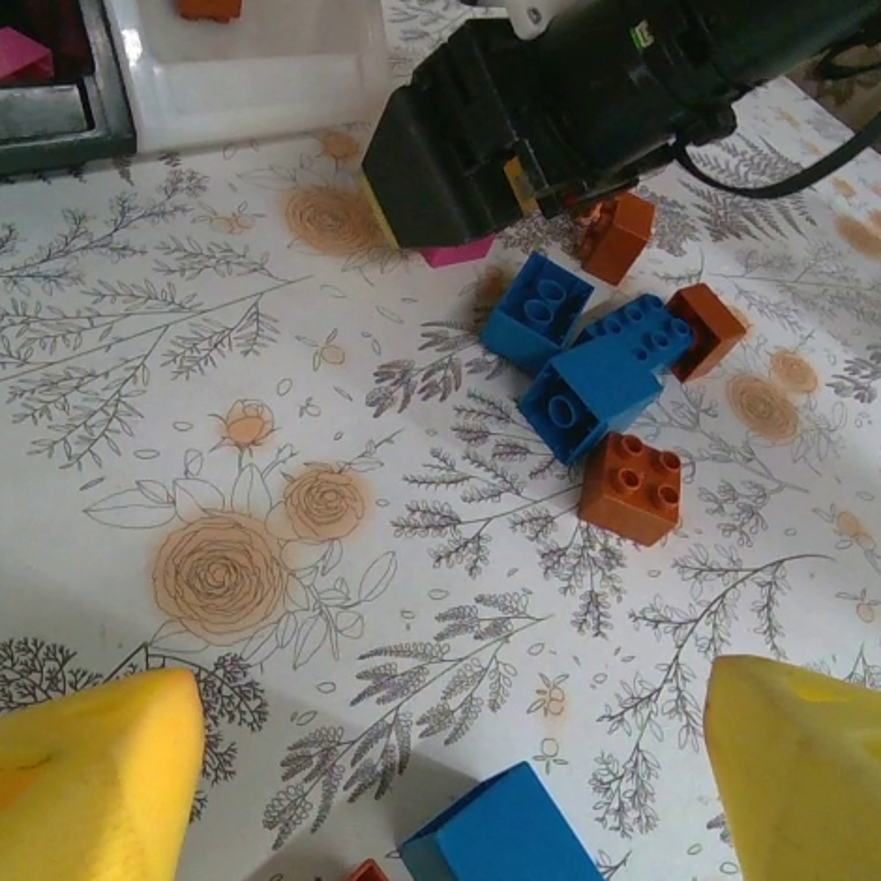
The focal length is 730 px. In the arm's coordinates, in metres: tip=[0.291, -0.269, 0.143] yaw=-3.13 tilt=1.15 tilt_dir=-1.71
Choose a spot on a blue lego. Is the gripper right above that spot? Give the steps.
Blue lego: at (499, 835)
Spot straight below the gripper: (301, 852)
Error right in the image ~ 0.043 m
Error up in the image ~ 0.002 m
Image right, in the arm's axes = (cos(yaw), sin(yaw)) = (cos(-3.13), sin(-3.13)) = (-1.000, -0.012)
Image up, in the arm's axes = (-sin(yaw), cos(yaw)) = (0.012, -1.000)
Move = error right * image right + error up * image up = 0.043 * (-1.000, -0.012) + 0.002 * (0.012, -1.000) = (-0.043, -0.003) m
Target = tip + move = (0.291, -0.269) + (-0.043, -0.003) = (0.248, -0.272) m
Length of the move = sqrt((-0.043)**2 + (-0.003)**2) = 0.043 m
Lined up (within 0.02 m)? 0.043 >= 0.02, so no
